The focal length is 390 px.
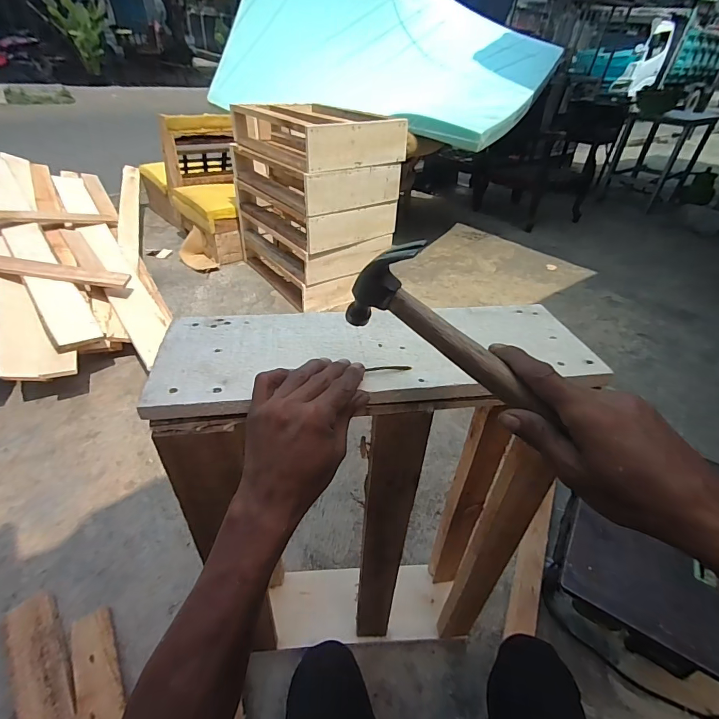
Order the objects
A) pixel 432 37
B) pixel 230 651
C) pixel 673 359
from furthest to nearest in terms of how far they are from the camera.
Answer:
pixel 432 37, pixel 673 359, pixel 230 651

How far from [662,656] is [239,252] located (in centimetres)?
212.2

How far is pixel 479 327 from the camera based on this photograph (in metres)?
0.474

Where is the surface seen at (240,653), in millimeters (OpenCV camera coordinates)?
(-92, 225, 302)

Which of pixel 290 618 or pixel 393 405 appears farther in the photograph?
pixel 290 618

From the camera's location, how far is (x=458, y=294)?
1979 millimetres

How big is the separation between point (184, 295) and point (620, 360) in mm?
1894

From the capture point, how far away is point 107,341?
139.3 centimetres

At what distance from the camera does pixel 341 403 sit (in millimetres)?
343

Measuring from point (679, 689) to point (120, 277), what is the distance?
1.923 m

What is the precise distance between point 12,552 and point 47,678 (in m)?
0.337

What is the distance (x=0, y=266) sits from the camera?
1424 millimetres

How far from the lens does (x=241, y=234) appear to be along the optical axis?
200.3 cm

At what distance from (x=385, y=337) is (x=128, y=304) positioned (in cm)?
145.4

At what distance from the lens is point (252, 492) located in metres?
0.316

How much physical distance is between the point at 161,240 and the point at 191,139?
56.9 centimetres

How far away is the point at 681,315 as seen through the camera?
1786mm

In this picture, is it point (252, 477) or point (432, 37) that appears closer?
point (252, 477)

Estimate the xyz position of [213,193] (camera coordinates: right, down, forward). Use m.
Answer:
(-0.823, -0.939, 2.222)

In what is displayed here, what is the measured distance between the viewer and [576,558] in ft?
2.328

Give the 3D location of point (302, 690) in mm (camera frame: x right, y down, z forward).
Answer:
(-92, 537, 638)

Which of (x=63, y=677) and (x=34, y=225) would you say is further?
(x=34, y=225)

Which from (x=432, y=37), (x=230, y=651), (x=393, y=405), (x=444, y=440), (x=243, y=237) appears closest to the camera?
(x=230, y=651)
